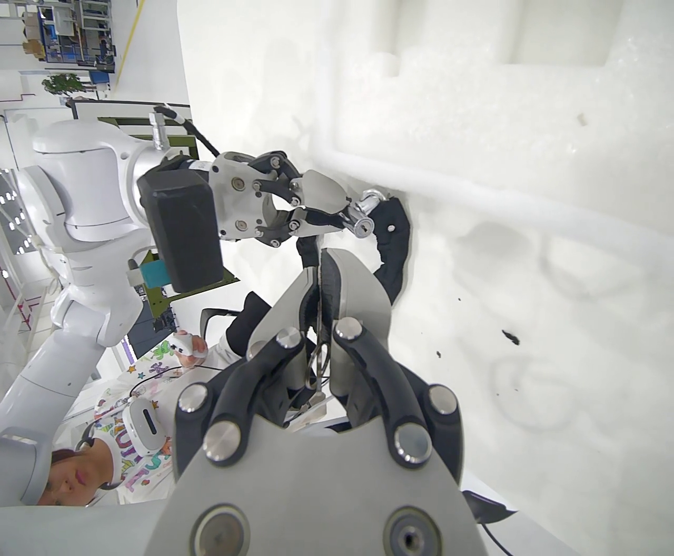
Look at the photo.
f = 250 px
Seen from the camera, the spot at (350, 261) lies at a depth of 0.11 m.
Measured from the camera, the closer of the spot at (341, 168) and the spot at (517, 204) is the spot at (517, 204).
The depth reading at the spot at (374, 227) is 0.23 m.
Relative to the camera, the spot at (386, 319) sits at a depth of 0.10 m.
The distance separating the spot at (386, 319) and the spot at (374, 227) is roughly 0.14 m.
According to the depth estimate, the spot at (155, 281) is 0.15 m from the camera.
